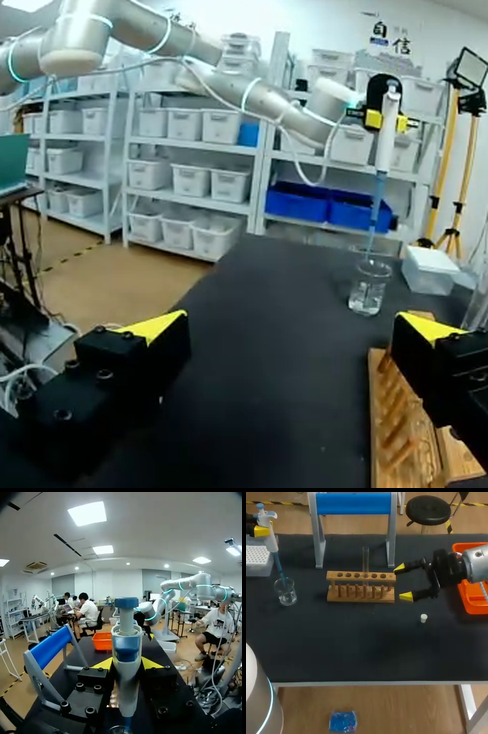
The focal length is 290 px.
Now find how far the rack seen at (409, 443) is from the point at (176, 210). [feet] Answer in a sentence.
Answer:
The real-world distance between the point at (176, 210) and the rack seen at (409, 443) is approximately 7.9 ft.
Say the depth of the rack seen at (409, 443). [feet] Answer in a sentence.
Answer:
The rack seen at (409, 443) has a depth from the camera of 0.6 ft.
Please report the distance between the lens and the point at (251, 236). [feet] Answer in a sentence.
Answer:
The point at (251, 236) lies at roughly 2.6 ft from the camera.
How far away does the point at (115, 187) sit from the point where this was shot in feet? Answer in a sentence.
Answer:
Seen from the camera, the point at (115, 187) lies at a depth of 8.4 ft.
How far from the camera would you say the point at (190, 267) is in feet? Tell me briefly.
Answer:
The depth of the point at (190, 267) is 7.4 ft.
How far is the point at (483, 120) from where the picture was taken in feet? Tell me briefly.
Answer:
The depth of the point at (483, 120) is 5.4 ft.
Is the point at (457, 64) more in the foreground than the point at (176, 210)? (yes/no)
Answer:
Yes.
